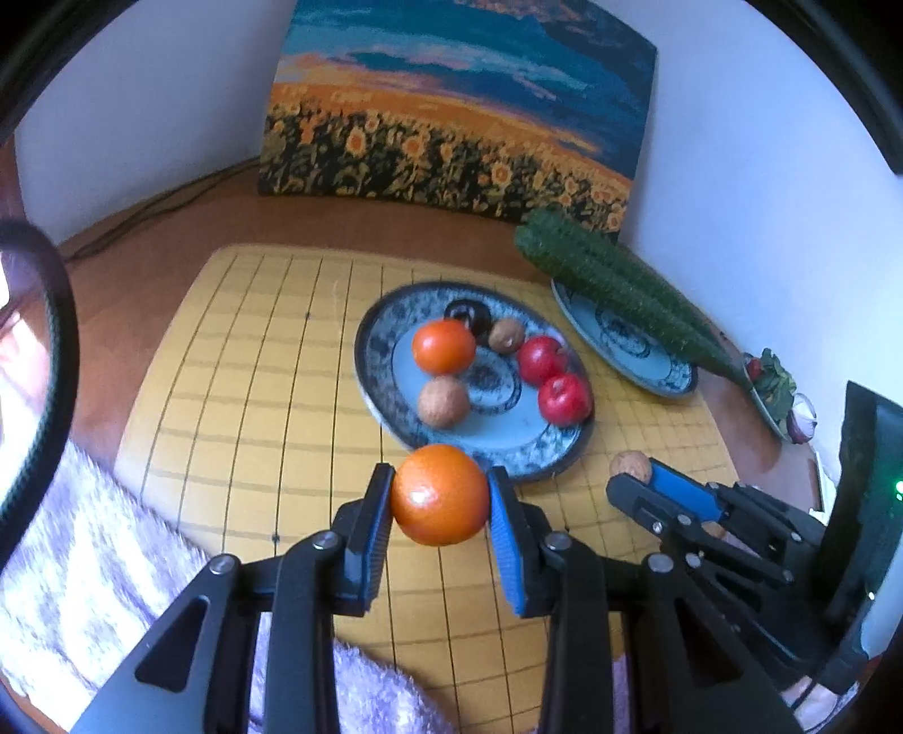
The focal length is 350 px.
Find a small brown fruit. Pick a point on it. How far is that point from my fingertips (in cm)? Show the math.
Where the fingertips would meet: at (436, 474), depth ≈ 13.1 cm
Small brown fruit: at (443, 403), depth ≈ 16.1 cm
Ahead = object depth - fingertip depth = 16.1 - 13.1 = 3.0 cm
Right of the fingertips ≈ 0.3 cm
Down from the fingertips ≈ -2.6 cm
Straight-line distance = sqrt(ahead^2 + right^2 + down^2) = sqrt(3.0^2 + 0.3^2 + (-2.6)^2) = 4.0 cm
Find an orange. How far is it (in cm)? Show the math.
Pixel: (440, 490)
Opposite edges: (391, 495), (489, 495)
Size in the image = 489 - 391 = 98 px
True size ≈ 3.1 cm
Depth = focal length * true size / size in the image = 350 * 3.1 / 98 = 11.1 cm
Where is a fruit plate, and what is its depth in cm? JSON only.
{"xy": [619, 343], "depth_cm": 27.8}
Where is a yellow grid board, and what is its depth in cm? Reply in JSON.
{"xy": [252, 432], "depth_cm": 15.0}
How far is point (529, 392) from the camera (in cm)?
20.9
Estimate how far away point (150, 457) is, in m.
0.123
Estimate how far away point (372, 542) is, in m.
0.080
